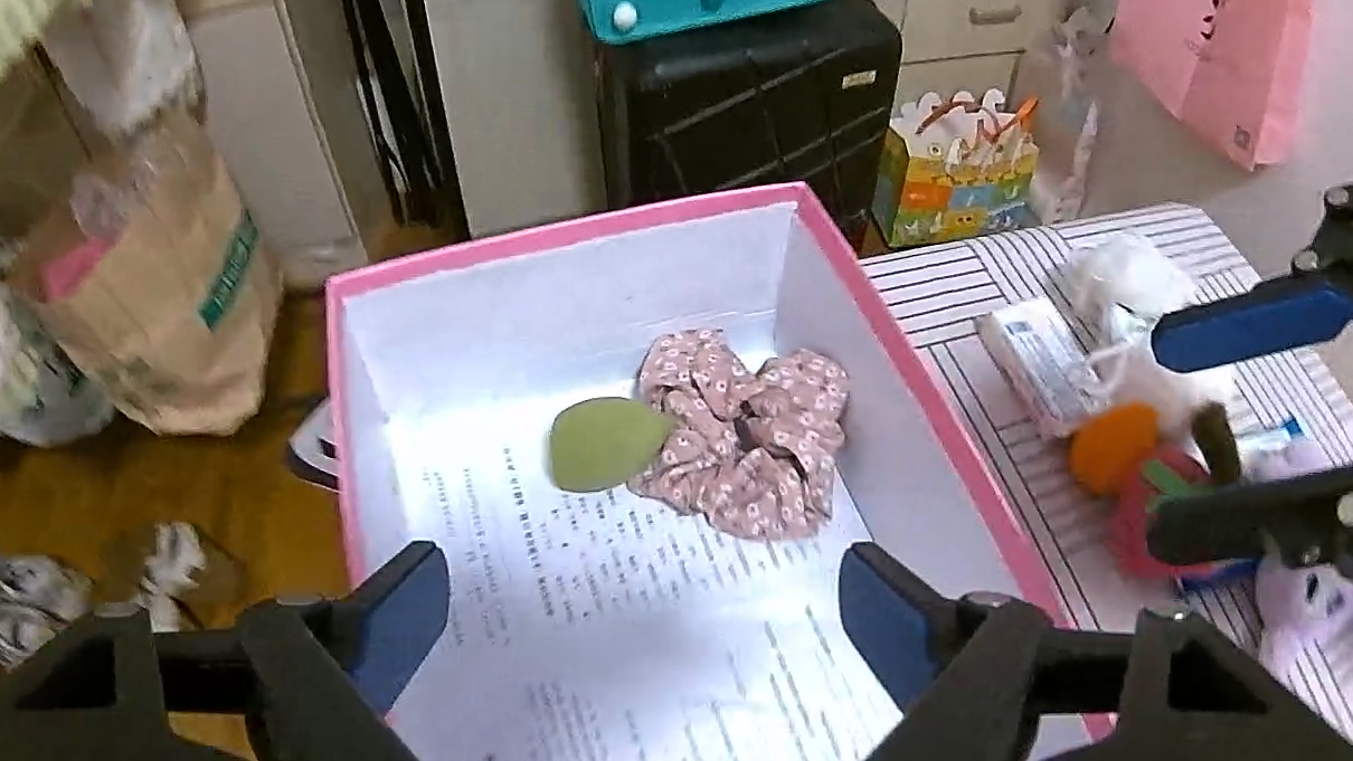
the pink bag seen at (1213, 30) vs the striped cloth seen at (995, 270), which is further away pink bag
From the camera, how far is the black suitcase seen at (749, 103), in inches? 34.9
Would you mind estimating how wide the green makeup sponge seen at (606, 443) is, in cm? 5.0
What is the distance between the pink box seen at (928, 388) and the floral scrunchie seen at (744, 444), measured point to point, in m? 0.097
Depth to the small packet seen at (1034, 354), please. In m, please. 0.399
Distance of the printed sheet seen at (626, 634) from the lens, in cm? 33.3
